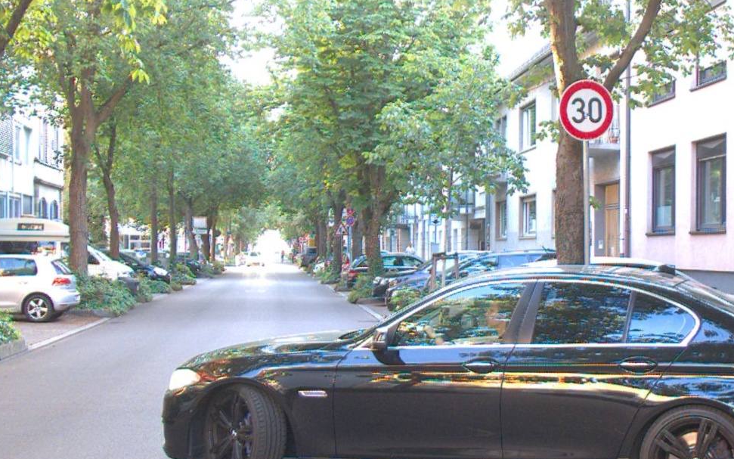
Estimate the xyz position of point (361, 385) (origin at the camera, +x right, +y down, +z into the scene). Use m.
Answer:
(-0.03, 0.95, 7.85)

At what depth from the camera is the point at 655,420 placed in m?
7.47

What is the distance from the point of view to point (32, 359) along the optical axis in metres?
19.0

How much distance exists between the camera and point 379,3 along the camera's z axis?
35993 millimetres

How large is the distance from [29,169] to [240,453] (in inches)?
1909

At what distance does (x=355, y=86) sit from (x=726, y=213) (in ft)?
51.4

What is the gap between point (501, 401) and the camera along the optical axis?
7.52 metres

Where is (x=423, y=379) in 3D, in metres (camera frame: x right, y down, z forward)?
(0.36, 0.90, 7.64)

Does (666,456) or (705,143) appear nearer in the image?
(666,456)

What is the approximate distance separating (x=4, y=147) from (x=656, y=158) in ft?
80.8

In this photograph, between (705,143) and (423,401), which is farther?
(705,143)

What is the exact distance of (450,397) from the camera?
7534 millimetres

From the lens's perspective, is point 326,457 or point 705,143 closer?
point 326,457

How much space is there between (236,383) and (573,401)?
229 cm

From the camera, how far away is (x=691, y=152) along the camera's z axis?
26.7m

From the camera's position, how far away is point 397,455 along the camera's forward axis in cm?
773

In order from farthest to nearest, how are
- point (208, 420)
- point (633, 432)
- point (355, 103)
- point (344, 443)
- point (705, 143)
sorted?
1. point (355, 103)
2. point (705, 143)
3. point (208, 420)
4. point (344, 443)
5. point (633, 432)

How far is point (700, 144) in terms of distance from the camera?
2645 centimetres

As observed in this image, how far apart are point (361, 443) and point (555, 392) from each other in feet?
4.34

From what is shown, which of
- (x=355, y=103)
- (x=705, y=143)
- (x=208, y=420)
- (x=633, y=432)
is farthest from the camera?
(x=355, y=103)

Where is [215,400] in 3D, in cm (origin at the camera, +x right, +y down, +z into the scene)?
(-104, 112, 847)

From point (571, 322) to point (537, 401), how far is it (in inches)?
32.6

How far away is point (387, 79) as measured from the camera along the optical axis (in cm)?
3565
